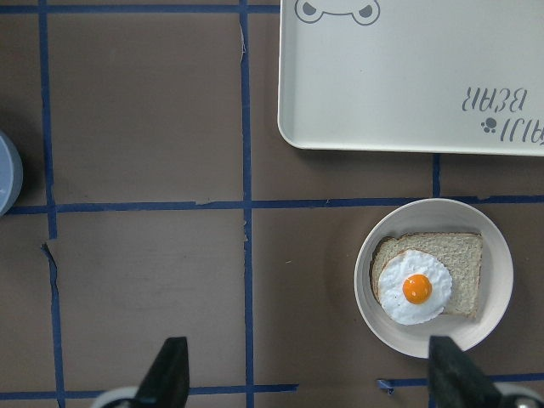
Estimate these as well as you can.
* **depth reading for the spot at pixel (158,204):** 49.3 cm
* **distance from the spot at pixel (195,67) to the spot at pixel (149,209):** 18.5 cm
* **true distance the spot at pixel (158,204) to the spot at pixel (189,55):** 18.7 cm
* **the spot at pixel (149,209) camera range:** 49.3 cm
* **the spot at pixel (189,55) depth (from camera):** 48.3 cm
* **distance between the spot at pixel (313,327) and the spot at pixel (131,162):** 31.1 cm
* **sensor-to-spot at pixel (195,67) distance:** 48.4 cm
